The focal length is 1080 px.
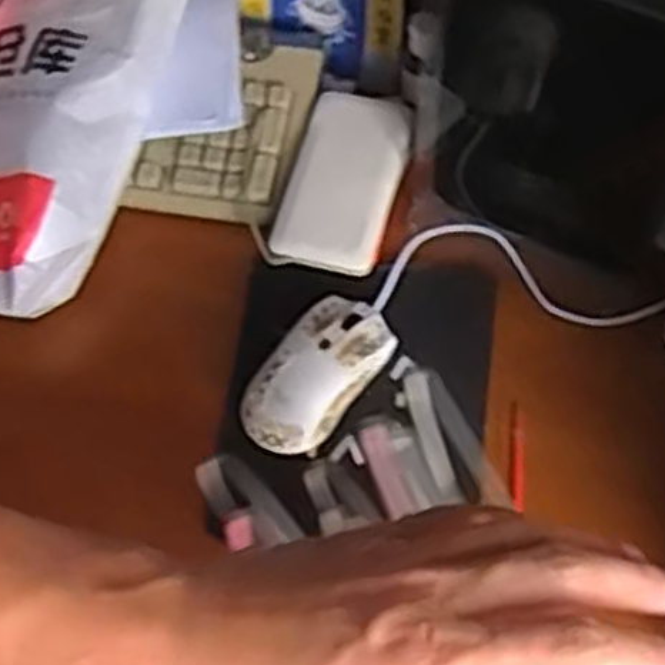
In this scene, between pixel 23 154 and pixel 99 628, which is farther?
pixel 23 154

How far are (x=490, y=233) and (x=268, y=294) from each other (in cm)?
16.6

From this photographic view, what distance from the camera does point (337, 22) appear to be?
84.5 centimetres

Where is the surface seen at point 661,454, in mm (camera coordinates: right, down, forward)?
(225, 84, 735)

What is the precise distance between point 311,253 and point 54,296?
0.184 meters

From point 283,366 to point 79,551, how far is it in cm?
39.2

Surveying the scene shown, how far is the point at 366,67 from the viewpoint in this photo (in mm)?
855

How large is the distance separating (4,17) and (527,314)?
0.441m

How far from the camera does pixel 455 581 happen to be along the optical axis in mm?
331

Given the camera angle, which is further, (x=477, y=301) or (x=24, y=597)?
(x=477, y=301)

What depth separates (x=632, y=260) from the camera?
76.2 cm

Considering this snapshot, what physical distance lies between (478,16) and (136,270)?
0.318m

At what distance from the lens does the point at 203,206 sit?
806 millimetres

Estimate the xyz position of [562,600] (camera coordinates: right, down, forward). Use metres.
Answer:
(0.072, 0.084, 0.336)

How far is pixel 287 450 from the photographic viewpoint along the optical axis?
71.7 centimetres

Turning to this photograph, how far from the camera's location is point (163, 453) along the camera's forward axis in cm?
73.8

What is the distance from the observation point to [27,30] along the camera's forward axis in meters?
0.796

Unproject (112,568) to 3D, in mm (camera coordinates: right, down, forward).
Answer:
(-69, 73, 330)

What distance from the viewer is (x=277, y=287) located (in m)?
0.772

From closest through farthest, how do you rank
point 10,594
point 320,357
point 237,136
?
point 10,594, point 320,357, point 237,136

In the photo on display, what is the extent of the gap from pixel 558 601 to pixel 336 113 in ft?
1.775

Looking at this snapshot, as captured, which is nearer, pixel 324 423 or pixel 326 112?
pixel 324 423

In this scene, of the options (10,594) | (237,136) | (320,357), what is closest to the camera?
(10,594)
